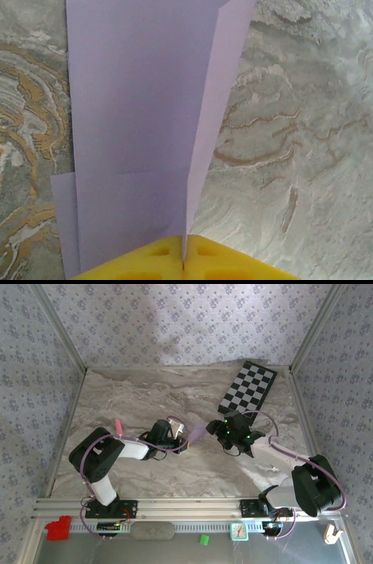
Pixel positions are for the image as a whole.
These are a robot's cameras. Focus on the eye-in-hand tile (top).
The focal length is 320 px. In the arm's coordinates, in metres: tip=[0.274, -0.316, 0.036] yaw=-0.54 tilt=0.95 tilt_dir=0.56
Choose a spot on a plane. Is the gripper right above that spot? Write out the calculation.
Plane: at (144, 85)
Going straight down, the gripper lands at: (150, 254)
Gap right in the picture: about -0.006 m
Gap up in the picture: about 0.063 m
Picture right, in the arm's axes = (cos(yaw), sin(yaw)) = (cos(-0.54), sin(-0.54)) = (0.858, -0.514)
Picture up, in the arm's axes = (-sin(yaw), cos(yaw)) = (0.514, 0.858)
Move = gap right * picture right + gap up * picture up = -0.006 * (0.858, -0.514) + 0.063 * (0.514, 0.858) = (0.027, 0.057) m
Goal = tip + move = (0.274, -0.316) + (0.027, 0.057) = (0.301, -0.259) m
Length of the move = sqrt(0.027^2 + 0.057^2) = 0.063 m
Lined up (within 0.02 m)? 0.063 >= 0.02, so no
